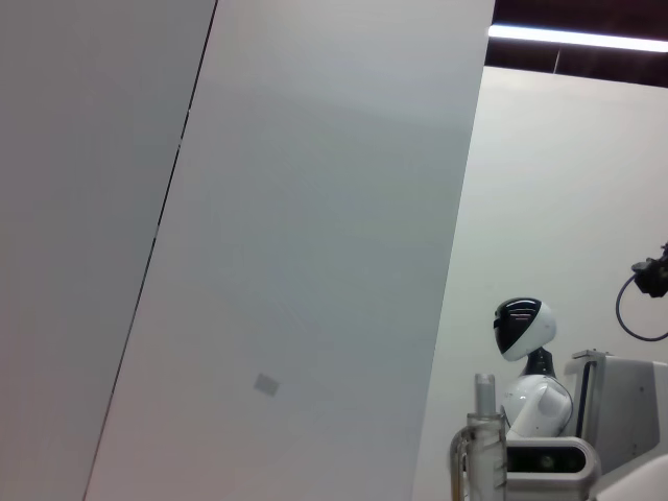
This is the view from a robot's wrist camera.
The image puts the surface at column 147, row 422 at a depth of 32.3 in.
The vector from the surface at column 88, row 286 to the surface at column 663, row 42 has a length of 155.8 in.
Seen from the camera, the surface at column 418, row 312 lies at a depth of 32.0 in.
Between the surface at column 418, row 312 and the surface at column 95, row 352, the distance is 15.8 in.
